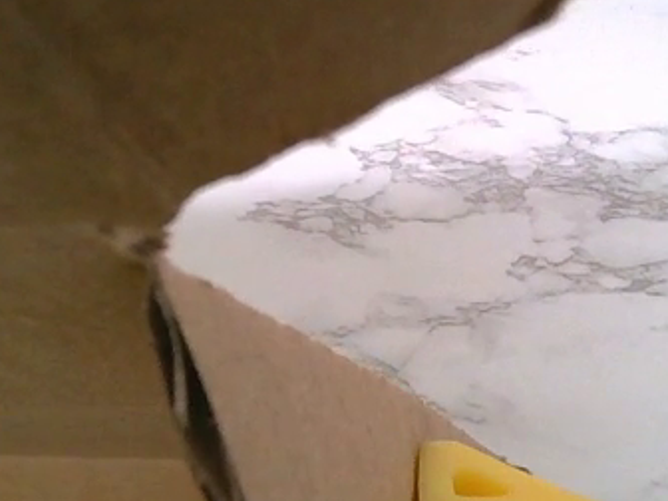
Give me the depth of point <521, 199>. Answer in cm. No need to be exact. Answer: 30 cm.
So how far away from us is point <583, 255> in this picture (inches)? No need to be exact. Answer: 11 in.
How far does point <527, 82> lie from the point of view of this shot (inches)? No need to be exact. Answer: 14 in.
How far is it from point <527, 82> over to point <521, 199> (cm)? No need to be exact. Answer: 8 cm.
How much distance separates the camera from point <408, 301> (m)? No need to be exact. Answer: 0.28 m.
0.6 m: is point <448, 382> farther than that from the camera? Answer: No.
